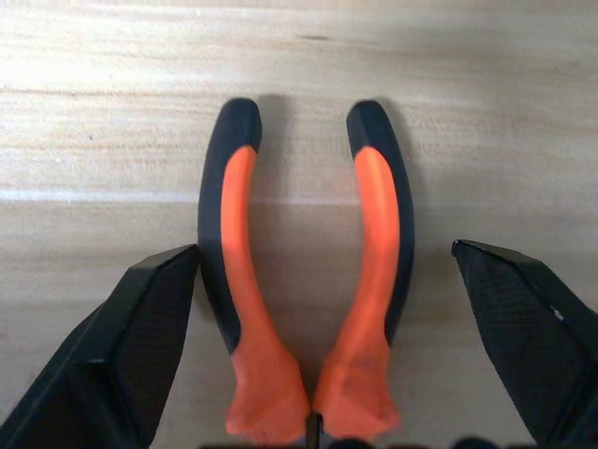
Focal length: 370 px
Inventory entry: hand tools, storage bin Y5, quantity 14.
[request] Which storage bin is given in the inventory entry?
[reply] The storage bin is Y5.
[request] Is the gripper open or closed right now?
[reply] It is open.
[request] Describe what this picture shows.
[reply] A pair of pliers with orange and black handles lies on a pale wooden surface between the two dark fingers of a gripper.
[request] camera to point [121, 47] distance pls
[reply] about 0.118 m
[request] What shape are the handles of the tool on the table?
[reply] They are long and curved, bowing outward and coming together at one end.
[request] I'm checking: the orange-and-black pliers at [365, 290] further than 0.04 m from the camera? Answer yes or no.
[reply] yes
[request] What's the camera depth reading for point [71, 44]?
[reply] about 0.117 m
